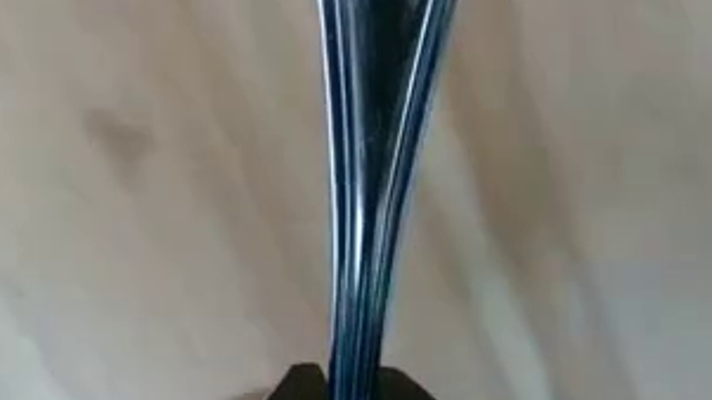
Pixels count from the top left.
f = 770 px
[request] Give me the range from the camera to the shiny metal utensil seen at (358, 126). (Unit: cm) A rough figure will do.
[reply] 9 cm
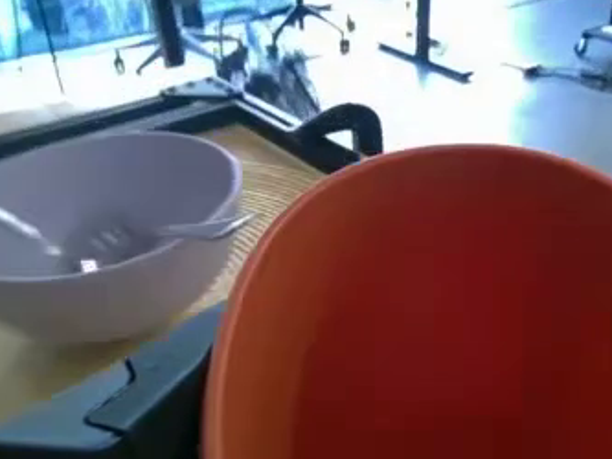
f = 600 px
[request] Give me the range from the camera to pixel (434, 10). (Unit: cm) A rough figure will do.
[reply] 379 cm
